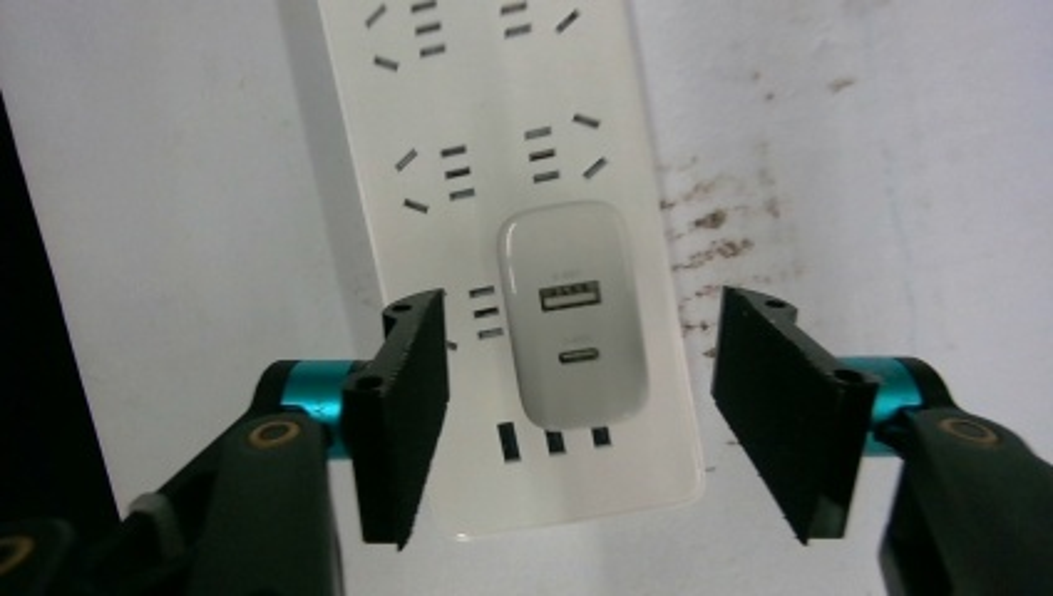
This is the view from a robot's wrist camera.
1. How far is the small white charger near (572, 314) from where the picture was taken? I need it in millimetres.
Roughly 161 mm.
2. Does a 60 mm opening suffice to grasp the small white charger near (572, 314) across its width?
yes
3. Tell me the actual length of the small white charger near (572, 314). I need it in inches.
About 2.7 in.
